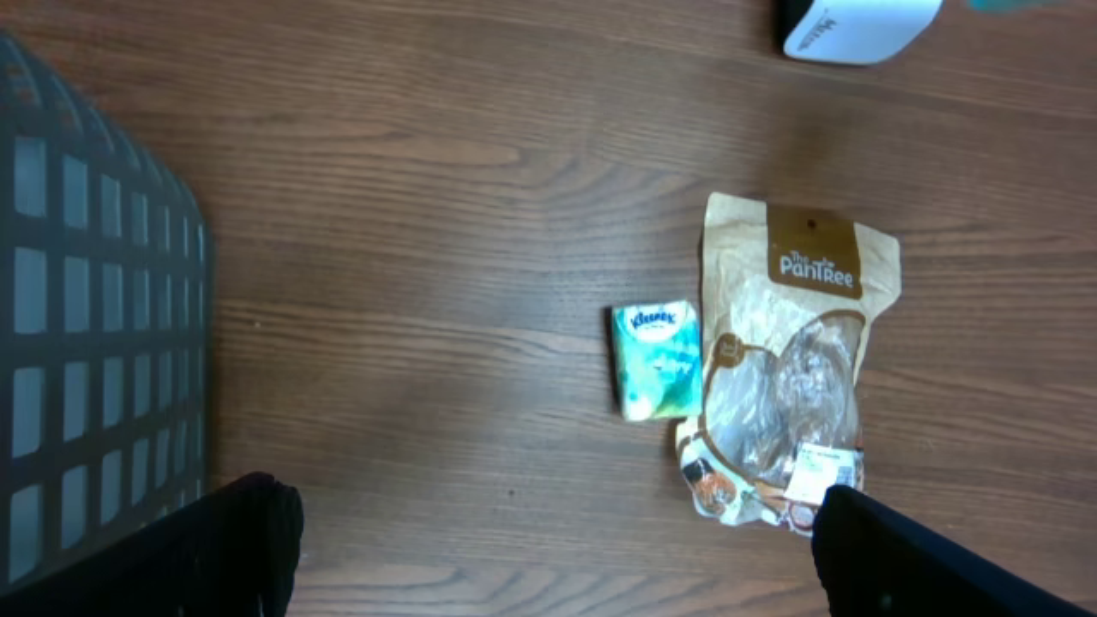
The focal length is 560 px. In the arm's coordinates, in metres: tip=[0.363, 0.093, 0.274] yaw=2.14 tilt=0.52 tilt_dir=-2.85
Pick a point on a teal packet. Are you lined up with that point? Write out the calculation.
Teal packet: pixel (657, 328)
Going straight down, the gripper lands at: (485, 378)
Offset right in the picture ~ 0.108 m
Offset up in the picture ~ 0.034 m
Picture right, in the arm's axes = (cos(yaw), sin(yaw)) = (cos(2.14), sin(2.14)) = (-0.539, 0.842)
Picture up, in the arm's axes = (-sin(yaw), cos(yaw)) = (-0.842, -0.539)
Move = offset right * picture right + offset up * picture up = 0.108 * (-0.539, 0.842) + 0.034 * (-0.842, -0.539) = (-0.087, 0.073) m
Goal = tip + move = (0.363, 0.093) + (-0.087, 0.073) = (0.276, 0.166) m
Distance to move = sqrt((-0.087)**2 + 0.073**2) = 0.114 m
Lined up (within 0.02 m)? 0.114 >= 0.02, so no
